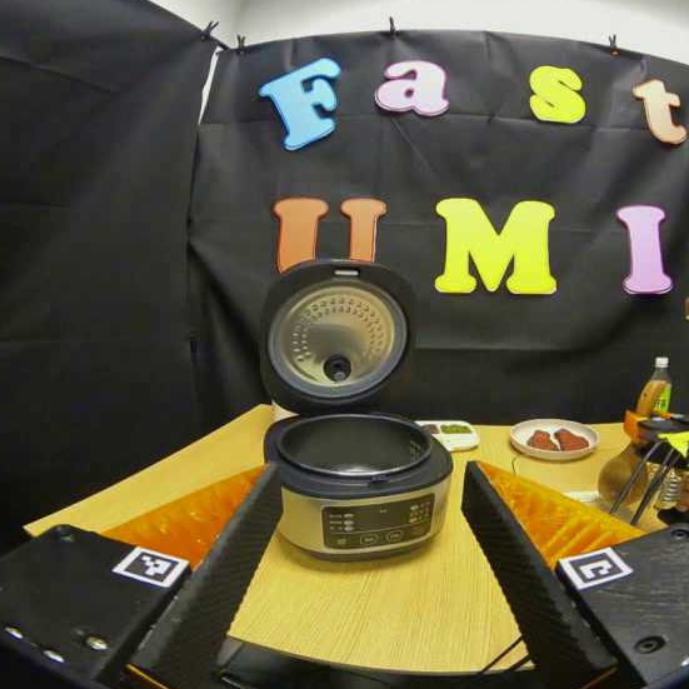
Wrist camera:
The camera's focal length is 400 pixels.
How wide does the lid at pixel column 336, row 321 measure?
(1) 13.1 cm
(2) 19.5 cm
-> 2
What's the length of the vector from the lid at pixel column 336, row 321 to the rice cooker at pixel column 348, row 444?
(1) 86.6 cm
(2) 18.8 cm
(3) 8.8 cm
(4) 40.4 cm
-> 2
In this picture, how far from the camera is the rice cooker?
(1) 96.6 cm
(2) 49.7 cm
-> 2
